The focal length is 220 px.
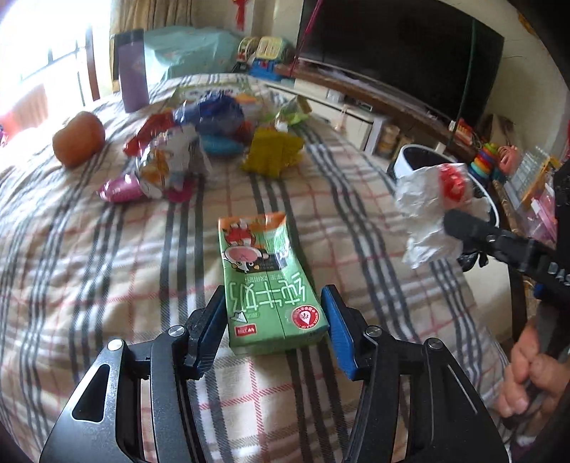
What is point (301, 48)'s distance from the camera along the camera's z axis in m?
1.011

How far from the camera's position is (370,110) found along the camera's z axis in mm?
1016

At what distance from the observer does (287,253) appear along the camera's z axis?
127 millimetres

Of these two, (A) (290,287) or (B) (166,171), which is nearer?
(A) (290,287)

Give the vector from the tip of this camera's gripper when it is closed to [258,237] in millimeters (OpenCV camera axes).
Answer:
(-10, -34, 4)

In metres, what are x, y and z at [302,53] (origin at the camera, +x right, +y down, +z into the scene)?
(0.192, -1.217, 1.095)

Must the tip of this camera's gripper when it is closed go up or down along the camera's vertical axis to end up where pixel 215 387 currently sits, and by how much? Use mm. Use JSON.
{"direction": "down", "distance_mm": 53}

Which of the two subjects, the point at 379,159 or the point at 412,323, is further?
the point at 379,159

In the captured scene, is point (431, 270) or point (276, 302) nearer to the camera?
point (276, 302)

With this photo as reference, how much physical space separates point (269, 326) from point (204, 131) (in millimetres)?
210

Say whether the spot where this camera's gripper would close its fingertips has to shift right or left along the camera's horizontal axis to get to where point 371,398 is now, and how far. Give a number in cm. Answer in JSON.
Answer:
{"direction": "right", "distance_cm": 2.8}

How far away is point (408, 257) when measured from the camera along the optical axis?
0.488 ft

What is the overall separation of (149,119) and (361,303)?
0.269 m

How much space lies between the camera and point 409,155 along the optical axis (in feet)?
0.987

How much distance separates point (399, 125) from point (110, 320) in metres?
1.408

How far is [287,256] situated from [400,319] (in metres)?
0.105

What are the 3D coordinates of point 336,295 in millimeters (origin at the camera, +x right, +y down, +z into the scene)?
(31, 30, 105)

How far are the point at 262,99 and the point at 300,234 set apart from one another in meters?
0.354

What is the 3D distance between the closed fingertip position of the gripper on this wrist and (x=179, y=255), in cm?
7.6

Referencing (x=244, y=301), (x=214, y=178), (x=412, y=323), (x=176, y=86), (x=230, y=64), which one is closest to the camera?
(x=244, y=301)

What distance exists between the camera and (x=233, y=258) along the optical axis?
0.122 meters

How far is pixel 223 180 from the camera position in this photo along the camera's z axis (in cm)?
21.1

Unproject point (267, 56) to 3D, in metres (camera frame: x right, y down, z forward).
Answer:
(-0.049, -1.249, 1.165)

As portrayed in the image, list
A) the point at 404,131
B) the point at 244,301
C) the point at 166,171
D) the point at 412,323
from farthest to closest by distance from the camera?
1. the point at 404,131
2. the point at 166,171
3. the point at 412,323
4. the point at 244,301

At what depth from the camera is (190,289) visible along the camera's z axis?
0.455 ft

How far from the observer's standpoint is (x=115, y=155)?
230 millimetres

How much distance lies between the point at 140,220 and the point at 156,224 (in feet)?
0.064
